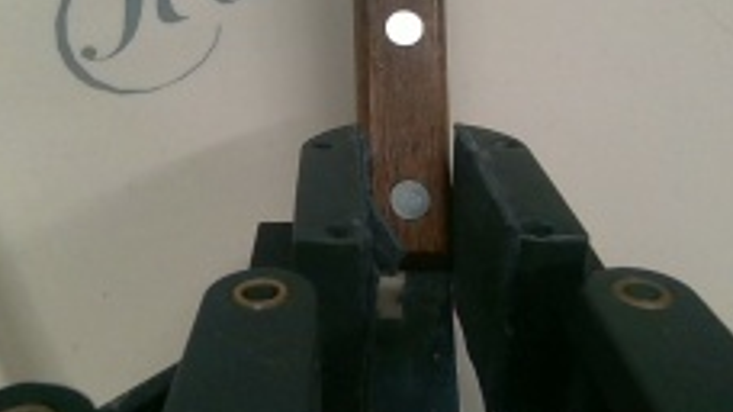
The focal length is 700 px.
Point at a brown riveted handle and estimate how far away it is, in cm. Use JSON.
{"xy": [387, 78], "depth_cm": 10.0}
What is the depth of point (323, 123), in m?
0.127
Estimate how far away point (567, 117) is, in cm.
13.9
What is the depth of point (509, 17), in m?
0.145
